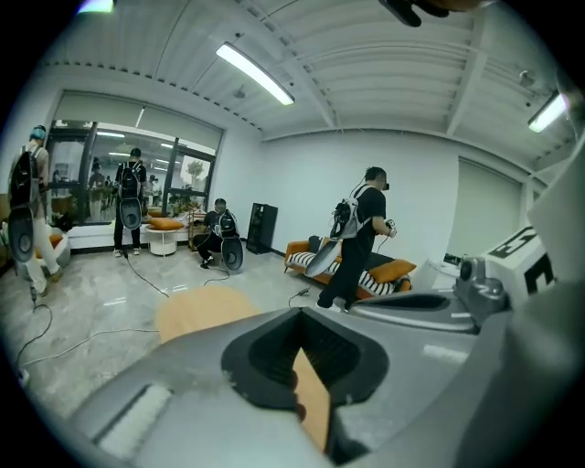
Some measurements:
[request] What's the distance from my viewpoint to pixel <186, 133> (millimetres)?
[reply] About 1792 mm.
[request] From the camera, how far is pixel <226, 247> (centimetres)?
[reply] About 172.6 cm.
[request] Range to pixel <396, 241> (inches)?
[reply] About 67.8 in.
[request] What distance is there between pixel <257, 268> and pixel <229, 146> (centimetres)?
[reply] About 252.9 cm.
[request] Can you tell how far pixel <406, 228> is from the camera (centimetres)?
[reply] About 163.4 cm.
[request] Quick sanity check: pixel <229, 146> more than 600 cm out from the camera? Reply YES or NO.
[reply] NO.
